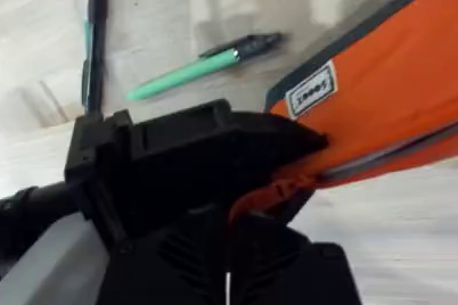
Q: Order the small white label and the zipper by distance to the camera: which is closest?
A: The zipper.
Q: In this picture, how far from the camera is the green pen near column 191, row 68?
A: Estimated at 30.9cm.
Q: Checking: how far is the black pen near column 93, row 47 from the green pen near column 191, row 68?
A: roughly 8.9cm
